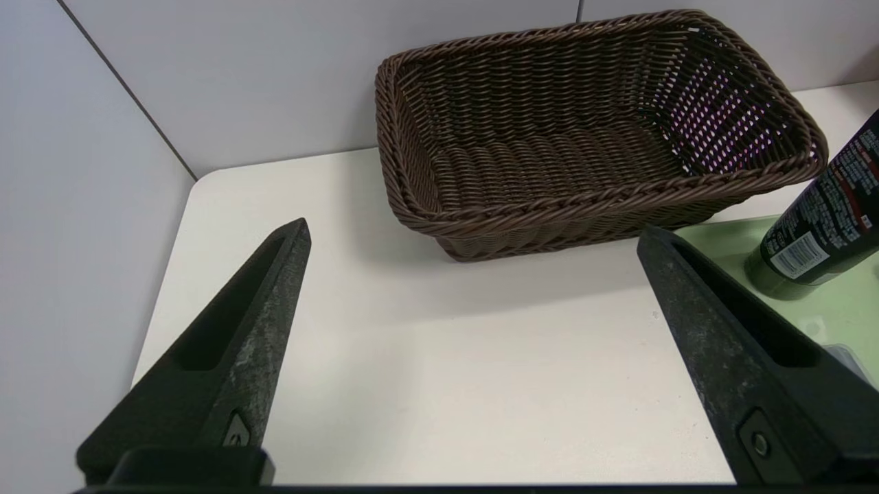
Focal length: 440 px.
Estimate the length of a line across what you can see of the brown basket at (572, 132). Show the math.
True size ~ 29.9 cm
Edges: (382, 163), (798, 102)
Size in the image = sqrt((798 - 382)**2 + (163 - 102)**2) = 420 px
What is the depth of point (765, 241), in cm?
32.2
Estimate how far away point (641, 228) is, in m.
0.358
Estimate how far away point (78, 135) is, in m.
0.333
